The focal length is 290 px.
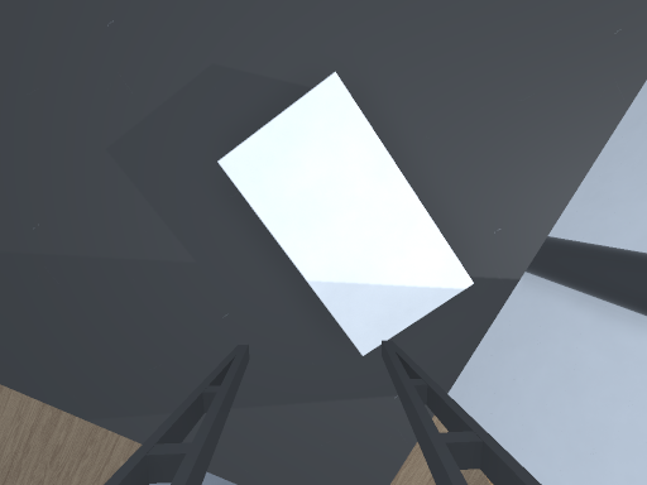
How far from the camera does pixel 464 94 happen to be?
25.6cm

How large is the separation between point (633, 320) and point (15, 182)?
83.0 centimetres

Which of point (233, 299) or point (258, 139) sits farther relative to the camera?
point (233, 299)

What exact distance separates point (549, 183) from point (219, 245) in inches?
12.30

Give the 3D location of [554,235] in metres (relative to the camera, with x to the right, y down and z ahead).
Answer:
(0.555, -0.017, 0.699)

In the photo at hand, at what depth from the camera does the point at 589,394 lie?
0.479m

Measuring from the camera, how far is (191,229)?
0.273m

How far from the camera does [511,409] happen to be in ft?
1.945

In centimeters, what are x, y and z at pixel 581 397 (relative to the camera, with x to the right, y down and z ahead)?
(43.4, 26.0, 48.7)

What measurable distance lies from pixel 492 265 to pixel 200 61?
0.324m

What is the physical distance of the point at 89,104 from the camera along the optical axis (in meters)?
0.255

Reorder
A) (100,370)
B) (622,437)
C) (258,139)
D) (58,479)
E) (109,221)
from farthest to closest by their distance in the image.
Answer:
(58,479), (622,437), (100,370), (109,221), (258,139)

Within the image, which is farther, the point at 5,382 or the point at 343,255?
the point at 5,382

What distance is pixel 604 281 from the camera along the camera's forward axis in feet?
1.482

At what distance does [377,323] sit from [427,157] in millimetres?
155

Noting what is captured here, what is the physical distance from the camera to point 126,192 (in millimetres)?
267

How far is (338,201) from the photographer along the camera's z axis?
0.739 ft
